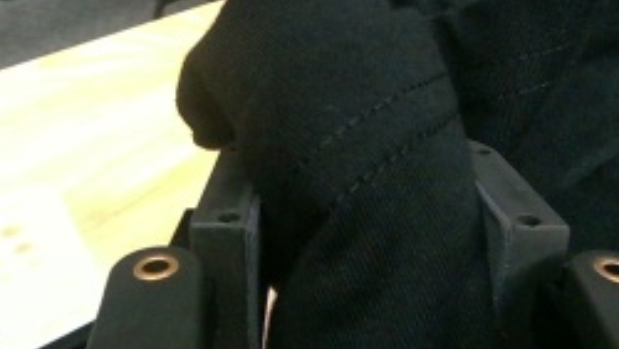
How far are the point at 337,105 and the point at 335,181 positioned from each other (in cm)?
1.0

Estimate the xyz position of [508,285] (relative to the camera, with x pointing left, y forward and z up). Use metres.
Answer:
(-0.026, 0.072, -0.014)

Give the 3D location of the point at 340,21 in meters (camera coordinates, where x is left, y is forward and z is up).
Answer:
(-0.004, 0.076, 0.022)

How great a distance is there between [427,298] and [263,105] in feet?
0.11

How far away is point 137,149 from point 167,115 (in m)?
0.03

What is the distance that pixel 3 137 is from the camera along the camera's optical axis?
1.098ft

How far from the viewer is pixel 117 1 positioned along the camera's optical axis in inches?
53.05

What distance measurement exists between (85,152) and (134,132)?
0.03 m

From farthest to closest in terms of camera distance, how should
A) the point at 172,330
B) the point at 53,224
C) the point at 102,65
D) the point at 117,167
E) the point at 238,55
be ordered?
the point at 102,65, the point at 117,167, the point at 53,224, the point at 238,55, the point at 172,330

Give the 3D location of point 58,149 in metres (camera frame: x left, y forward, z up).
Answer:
(0.158, 0.334, 0.016)

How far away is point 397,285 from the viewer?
68 mm

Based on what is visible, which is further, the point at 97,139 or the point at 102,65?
the point at 102,65

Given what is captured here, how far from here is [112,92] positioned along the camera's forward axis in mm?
362

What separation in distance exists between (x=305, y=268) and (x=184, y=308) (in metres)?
0.02

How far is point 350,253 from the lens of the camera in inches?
2.70

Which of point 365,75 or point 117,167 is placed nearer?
point 365,75

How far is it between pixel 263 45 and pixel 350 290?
37mm

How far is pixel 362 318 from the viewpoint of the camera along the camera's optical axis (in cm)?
6.7

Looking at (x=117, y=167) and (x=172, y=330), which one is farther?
(x=117, y=167)

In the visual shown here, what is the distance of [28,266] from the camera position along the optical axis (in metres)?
0.29

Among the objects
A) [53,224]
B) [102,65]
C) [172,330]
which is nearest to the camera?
[172,330]

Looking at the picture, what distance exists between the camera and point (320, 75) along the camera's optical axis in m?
0.07

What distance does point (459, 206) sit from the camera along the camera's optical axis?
72 mm
